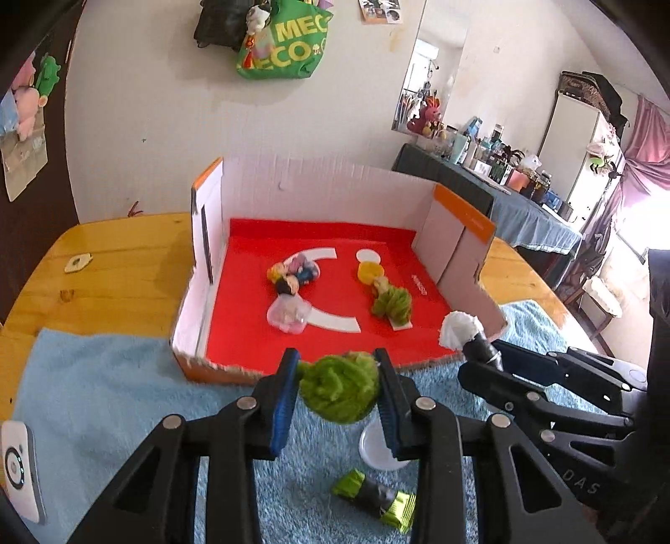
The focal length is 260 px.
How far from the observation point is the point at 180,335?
149 mm

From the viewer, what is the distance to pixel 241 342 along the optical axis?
19.9cm

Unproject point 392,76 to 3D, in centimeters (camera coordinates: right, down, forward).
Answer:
(27.1, -102.7, 89.2)

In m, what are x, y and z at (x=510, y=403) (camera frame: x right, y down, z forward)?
(0.084, 0.054, 0.094)

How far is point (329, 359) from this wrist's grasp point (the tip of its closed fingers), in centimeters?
3.7

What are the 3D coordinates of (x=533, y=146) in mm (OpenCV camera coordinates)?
(1475, -1071, 1256)

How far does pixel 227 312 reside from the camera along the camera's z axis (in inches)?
8.65

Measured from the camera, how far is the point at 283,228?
0.311 m

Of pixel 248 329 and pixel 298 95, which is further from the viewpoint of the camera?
pixel 298 95

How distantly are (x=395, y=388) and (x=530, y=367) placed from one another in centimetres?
10.8

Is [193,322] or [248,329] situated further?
[248,329]

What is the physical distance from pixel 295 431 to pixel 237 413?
4.14 inches

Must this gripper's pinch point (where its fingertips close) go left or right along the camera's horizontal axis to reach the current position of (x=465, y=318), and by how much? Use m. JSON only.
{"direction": "right", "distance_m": 0.075}

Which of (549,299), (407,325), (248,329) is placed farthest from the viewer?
(549,299)

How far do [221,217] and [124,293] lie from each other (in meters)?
0.148

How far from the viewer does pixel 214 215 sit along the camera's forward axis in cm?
24.2

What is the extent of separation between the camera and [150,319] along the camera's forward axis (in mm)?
199

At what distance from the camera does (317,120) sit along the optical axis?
1000 mm

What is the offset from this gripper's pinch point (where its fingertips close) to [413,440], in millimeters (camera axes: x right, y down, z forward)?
(23, 10, -66)

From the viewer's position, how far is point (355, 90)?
0.923m

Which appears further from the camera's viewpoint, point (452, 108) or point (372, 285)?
point (452, 108)

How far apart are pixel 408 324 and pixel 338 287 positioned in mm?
84

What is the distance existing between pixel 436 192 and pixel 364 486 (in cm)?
33.2

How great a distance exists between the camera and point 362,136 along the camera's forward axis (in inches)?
43.56

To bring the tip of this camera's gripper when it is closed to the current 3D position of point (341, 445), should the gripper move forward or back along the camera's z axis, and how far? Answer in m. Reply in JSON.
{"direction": "forward", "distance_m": 0.025}

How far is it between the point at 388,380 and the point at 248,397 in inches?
2.02

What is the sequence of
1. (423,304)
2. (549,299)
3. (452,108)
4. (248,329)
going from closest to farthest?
(248,329) → (423,304) → (549,299) → (452,108)
